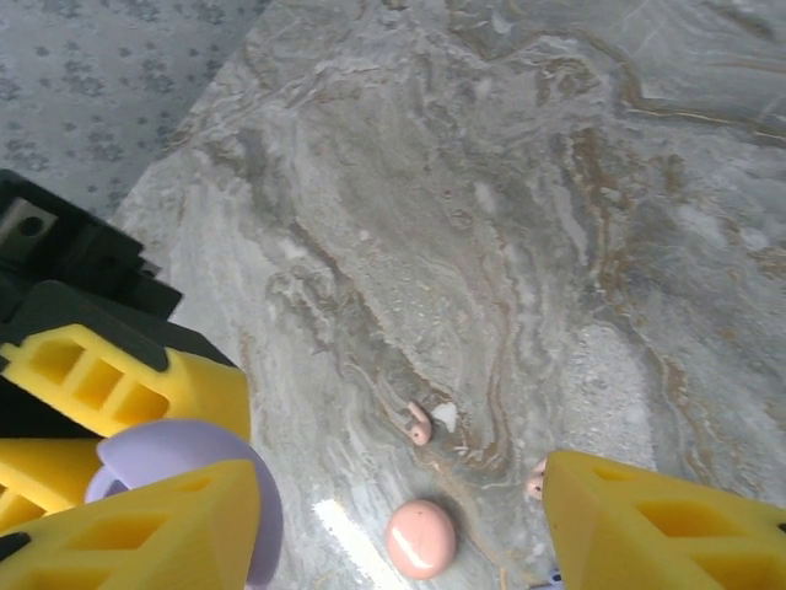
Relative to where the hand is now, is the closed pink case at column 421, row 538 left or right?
Right!
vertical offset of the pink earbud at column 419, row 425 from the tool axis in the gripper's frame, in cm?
The gripper's vertical error to the pink earbud at column 419, row 425, expressed in its own frame, is 17.0 centimetres down.
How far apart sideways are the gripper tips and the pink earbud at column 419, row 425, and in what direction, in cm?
1.6 centimetres to the right, approximately.
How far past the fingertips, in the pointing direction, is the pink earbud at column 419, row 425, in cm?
Approx. 20.7 centimetres.
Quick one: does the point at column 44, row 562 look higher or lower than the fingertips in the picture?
In the picture, the point at column 44, row 562 appears lower than the fingertips.
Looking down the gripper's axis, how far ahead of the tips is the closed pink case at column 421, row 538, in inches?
5.7 inches from the fingertips.
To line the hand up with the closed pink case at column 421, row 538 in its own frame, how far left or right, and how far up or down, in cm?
Shift 1.6 centimetres to the right and 21.3 centimetres down.
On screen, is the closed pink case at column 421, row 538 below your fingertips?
Yes.
